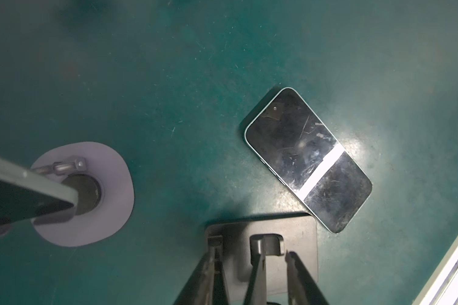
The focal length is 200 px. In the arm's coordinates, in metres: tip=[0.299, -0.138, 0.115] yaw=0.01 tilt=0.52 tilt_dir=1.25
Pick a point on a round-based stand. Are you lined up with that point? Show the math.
Round-based stand: at (112, 201)
Spot straight below the gripper: (227, 206)
Gap right in the image ≈ -0.103 m
Gap up in the image ≈ 0.010 m
Image right, in the arm's axes = (cos(yaw), sin(yaw)) = (cos(0.01), sin(0.01)) = (1.000, 0.010)
Image up, in the arm's axes = (-sin(yaw), cos(yaw)) = (-0.010, 1.000)
Move = gap right × image right + gap up × image up = -0.103 × (1.000, 0.010) + 0.010 × (-0.010, 1.000) = (-0.103, 0.009) m
Goal = tip + move = (0.299, -0.138) + (-0.103, 0.009) = (0.196, -0.129) m
Length of the move = √((-0.103)² + 0.009²) = 0.103 m
Lined up (within 0.02 m)? 0.103 ≥ 0.02, so no
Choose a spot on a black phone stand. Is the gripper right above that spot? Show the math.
Black phone stand: at (304, 239)
Spot straight below the gripper: (227, 206)
Gap right in the image ≈ 0.079 m
Gap up in the image ≈ -0.035 m
Image right, in the arm's axes = (cos(yaw), sin(yaw)) = (cos(0.01), sin(0.01)) = (1.000, 0.010)
Image up, in the arm's axes = (-sin(yaw), cos(yaw)) = (-0.010, 1.000)
Move = gap right × image right + gap up × image up = 0.079 × (1.000, 0.010) + (-0.035) × (-0.010, 1.000) = (0.079, -0.034) m
Goal = tip + move = (0.299, -0.138) + (0.079, -0.034) = (0.378, -0.172) m
Length of the move = √(0.079² + (-0.034)²) = 0.086 m
Lined up (within 0.02 m)? 0.086 ≥ 0.02, so no
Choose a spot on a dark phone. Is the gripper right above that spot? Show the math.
Dark phone: at (308, 160)
Spot straight below the gripper: (227, 206)
Gap right in the image ≈ 0.084 m
Gap up in the image ≈ 0.042 m
Image right, in the arm's axes = (cos(yaw), sin(yaw)) = (cos(0.01), sin(0.01)) = (1.000, 0.010)
Image up, in the arm's axes = (-sin(yaw), cos(yaw)) = (-0.010, 1.000)
Move = gap right × image right + gap up × image up = 0.084 × (1.000, 0.010) + 0.042 × (-0.010, 1.000) = (0.084, 0.043) m
Goal = tip + move = (0.299, -0.138) + (0.084, 0.043) = (0.383, -0.095) m
Length of the move = √(0.084² + 0.043²) = 0.094 m
Lined up (within 0.02 m)? 0.094 ≥ 0.02, so no
